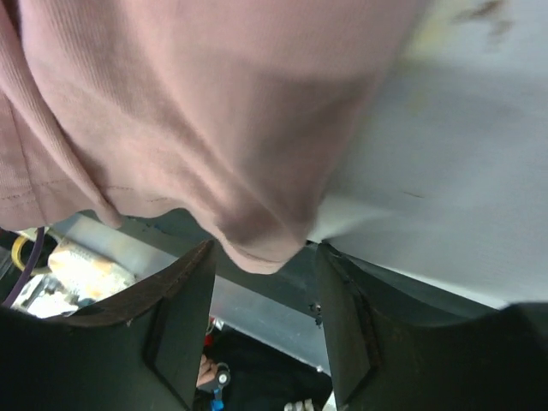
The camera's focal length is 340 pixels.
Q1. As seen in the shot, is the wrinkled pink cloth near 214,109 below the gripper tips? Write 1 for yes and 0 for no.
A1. 0

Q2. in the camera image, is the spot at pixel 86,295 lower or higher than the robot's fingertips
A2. lower

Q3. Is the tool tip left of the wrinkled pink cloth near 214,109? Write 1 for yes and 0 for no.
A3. 0

